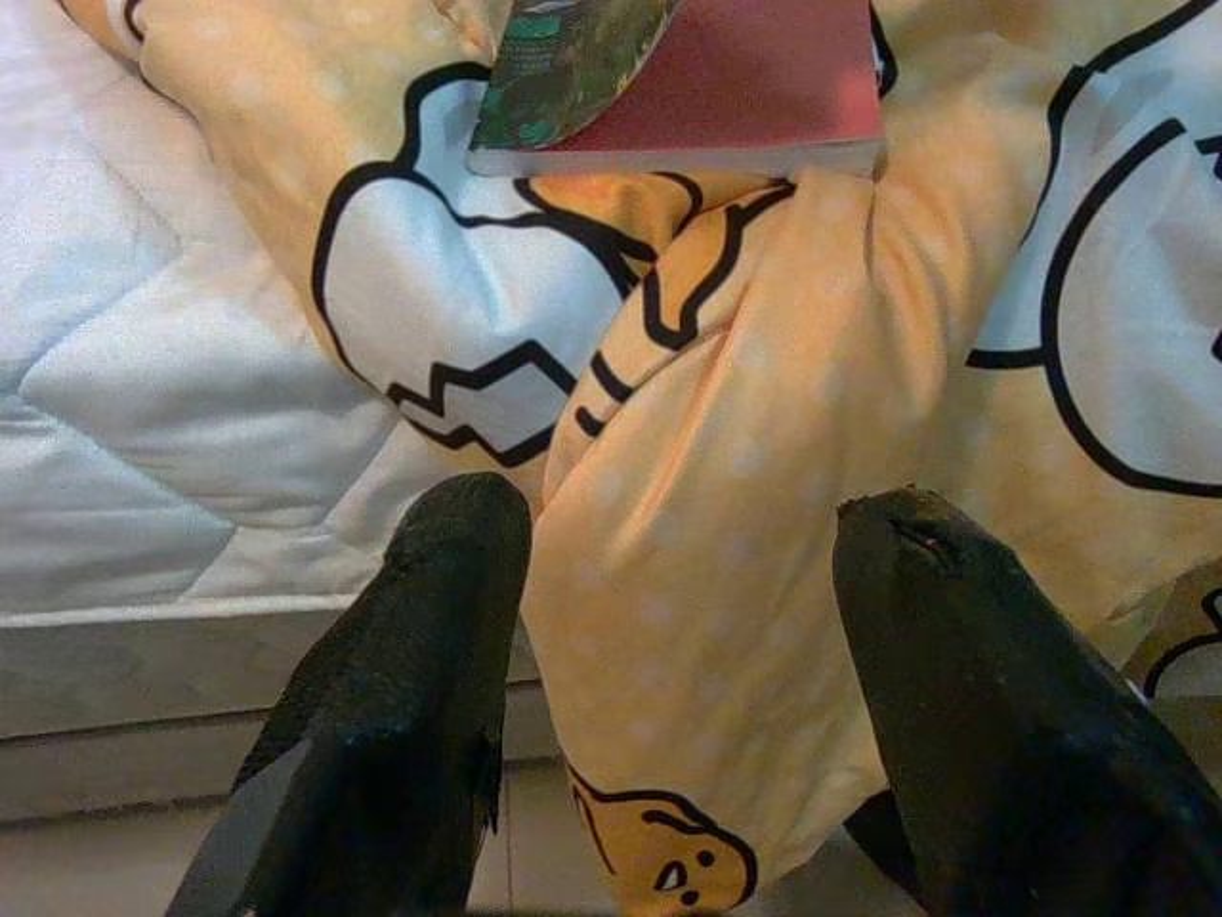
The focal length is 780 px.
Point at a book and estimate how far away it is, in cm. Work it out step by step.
Position in the image: (728, 85)
Opposite edges: (487, 87), (877, 87)
Apparent size = 877 - 487 = 390 px
Actual size ≈ 13.5 cm
Depth = focal length * actual size / apparent size = 780 * 13.5 / 390 = 27.0 cm
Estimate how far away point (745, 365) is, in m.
0.219
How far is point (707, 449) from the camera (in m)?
0.220
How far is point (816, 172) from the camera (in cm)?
23.6
